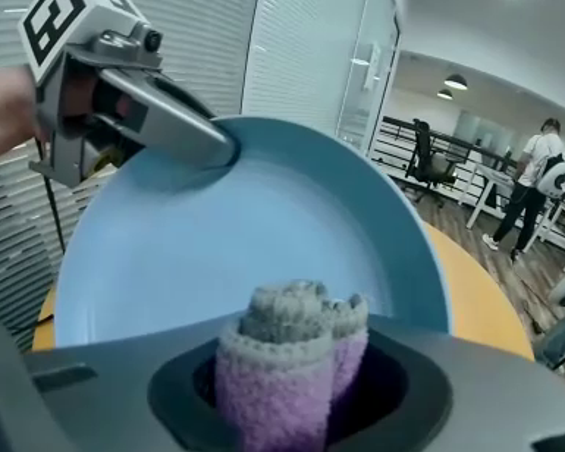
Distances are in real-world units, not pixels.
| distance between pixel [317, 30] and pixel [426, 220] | 2.33 m |
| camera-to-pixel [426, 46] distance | 2.27 m |
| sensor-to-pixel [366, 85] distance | 1.85 m |
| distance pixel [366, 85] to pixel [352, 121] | 0.40 m |
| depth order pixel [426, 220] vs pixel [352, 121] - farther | Pixel [426, 220] |
